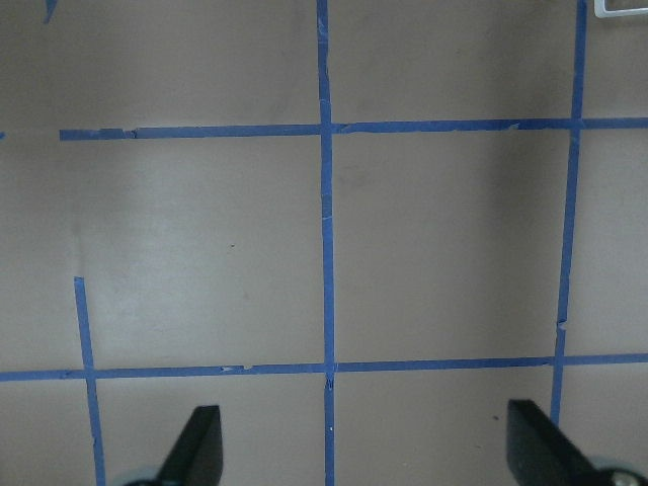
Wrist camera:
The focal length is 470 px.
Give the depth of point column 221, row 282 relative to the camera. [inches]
Somewhere near 18.5 in.

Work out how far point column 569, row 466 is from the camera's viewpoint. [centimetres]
It's 10.9 cm away.

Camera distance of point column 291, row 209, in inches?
Depth: 18.0 in.

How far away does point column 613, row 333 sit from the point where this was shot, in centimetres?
The camera is 48.6 cm from point column 613, row 333.

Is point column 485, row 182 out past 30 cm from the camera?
yes

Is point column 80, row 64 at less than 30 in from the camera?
yes

